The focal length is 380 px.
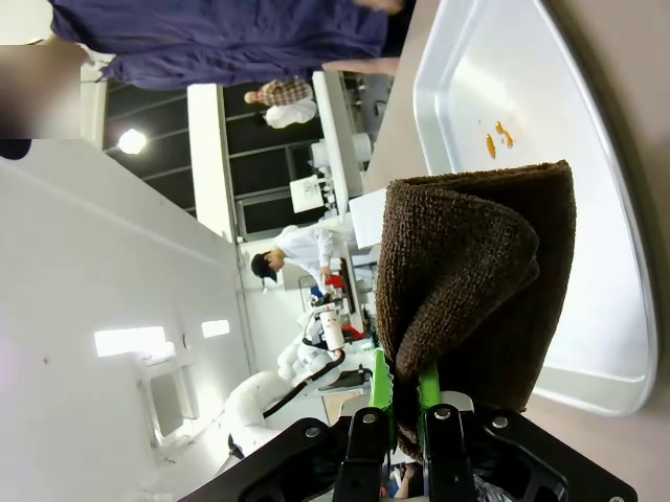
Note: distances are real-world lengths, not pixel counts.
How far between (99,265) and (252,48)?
2.270m

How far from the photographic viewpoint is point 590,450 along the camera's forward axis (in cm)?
22.0

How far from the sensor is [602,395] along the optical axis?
195mm

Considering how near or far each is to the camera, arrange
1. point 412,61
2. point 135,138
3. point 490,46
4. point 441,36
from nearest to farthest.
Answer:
point 490,46, point 441,36, point 412,61, point 135,138

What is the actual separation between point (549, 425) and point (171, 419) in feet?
10.360

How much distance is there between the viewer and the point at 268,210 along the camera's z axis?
6.170m

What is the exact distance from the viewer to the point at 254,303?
5.834 m

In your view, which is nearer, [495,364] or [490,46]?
[495,364]

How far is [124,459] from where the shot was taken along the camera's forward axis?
1.987m

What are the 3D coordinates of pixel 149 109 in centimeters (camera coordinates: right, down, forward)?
(-304.3, -259.0, 561.2)

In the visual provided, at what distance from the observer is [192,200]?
18.473 ft

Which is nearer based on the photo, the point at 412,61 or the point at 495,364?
the point at 495,364

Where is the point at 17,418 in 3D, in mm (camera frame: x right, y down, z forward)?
(-1435, 719, 1218)

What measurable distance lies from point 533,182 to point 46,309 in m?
2.234

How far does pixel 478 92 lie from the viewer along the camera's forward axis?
1.070 ft

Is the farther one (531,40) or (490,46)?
(490,46)

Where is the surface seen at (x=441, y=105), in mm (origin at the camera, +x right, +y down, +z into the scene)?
(137, -193, 429)

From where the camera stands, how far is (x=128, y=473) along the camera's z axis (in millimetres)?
1972

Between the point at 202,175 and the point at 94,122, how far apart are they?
6.467 ft

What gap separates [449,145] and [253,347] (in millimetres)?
5589

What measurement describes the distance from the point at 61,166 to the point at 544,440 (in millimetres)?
2650

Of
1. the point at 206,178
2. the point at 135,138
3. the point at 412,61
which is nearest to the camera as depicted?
the point at 412,61

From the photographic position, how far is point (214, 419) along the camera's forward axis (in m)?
3.701
